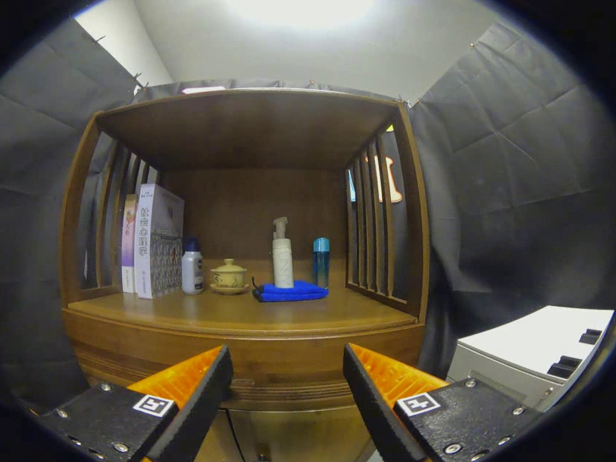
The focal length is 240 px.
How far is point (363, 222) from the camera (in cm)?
51.4
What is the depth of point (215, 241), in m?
0.63
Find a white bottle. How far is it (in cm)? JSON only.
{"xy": [281, 243], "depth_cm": 55.1}
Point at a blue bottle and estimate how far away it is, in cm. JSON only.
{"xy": [320, 245], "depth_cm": 53.7}
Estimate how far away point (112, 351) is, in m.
0.25
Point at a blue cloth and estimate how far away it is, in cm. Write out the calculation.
Location: (268, 293)
Edge pixels: (253, 293), (325, 288)
Size in the image = √((325 - 253)² + (293 - 288)²) = 72 px
Actual size ≈ 14.4 cm
Distance from the camera = focal length · actual size / size in the image = 240 · 14.4 / 72 = 48.0 cm
